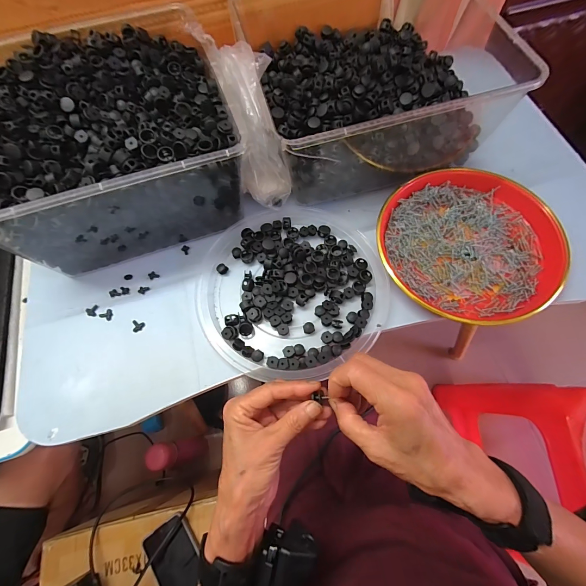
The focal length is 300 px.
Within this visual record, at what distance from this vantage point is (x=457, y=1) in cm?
45.3

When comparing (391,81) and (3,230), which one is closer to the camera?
(3,230)

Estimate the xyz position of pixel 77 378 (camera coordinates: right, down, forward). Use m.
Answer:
(-0.251, 0.099, 0.352)

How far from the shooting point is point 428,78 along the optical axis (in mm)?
406

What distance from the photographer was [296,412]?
0.260 m

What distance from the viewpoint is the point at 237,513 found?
0.236 metres

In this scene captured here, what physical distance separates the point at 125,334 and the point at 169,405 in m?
0.106

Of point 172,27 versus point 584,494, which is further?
point 584,494

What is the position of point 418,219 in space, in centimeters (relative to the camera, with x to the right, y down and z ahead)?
(17.0, -9.9, 40.9)

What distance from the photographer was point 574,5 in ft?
2.432

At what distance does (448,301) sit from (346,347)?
0.141m

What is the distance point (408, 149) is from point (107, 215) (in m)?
0.364

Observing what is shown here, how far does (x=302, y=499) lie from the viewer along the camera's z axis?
0.441 metres

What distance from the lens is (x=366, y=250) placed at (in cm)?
39.6

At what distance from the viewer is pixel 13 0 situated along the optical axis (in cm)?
36.8

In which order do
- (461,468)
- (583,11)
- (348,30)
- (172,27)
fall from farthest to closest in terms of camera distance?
(583,11) → (348,30) → (172,27) → (461,468)

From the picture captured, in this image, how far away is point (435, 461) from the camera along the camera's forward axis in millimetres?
206

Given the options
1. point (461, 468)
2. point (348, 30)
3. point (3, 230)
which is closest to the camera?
point (461, 468)

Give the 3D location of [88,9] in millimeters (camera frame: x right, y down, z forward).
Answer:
(-269, -373, 398)

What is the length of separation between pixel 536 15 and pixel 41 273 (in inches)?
46.40

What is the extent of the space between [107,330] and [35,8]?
0.414m

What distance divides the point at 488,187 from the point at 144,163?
0.439 meters

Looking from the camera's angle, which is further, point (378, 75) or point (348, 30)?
point (348, 30)
